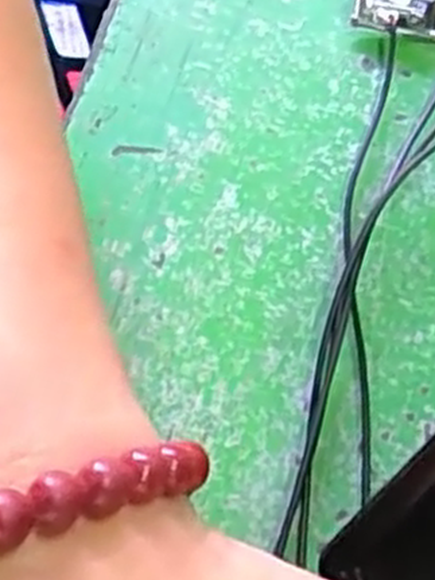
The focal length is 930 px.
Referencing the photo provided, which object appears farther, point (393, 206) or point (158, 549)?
point (393, 206)

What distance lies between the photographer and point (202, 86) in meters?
0.289

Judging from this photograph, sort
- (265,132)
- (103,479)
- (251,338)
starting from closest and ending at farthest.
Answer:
(103,479) < (251,338) < (265,132)

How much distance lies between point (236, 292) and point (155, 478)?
0.110 meters

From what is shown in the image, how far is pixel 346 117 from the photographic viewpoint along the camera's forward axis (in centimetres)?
27.7

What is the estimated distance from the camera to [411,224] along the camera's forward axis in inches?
10.14

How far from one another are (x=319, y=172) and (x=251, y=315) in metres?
0.050

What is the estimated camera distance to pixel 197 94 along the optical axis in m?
0.287

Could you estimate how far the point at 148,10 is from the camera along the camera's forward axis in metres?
0.306

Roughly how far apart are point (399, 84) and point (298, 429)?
11.4 centimetres

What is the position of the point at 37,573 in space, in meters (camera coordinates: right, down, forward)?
(-0.025, 0.039, 0.137)

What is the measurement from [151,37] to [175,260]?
86mm

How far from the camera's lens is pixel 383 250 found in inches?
9.99

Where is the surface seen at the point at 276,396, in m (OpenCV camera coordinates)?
(0.015, 0.027, 0.239)

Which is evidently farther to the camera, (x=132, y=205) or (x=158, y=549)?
(x=132, y=205)

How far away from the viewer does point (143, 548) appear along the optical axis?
0.476 feet

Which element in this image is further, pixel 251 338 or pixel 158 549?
pixel 251 338

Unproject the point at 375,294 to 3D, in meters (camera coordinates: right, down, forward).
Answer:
(0.042, 0.001, 0.248)

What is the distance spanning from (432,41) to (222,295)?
109 mm

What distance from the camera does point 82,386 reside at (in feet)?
0.518

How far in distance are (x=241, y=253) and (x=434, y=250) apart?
0.053 m

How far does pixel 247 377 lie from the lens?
24.2cm

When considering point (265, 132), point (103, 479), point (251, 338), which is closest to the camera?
point (103, 479)
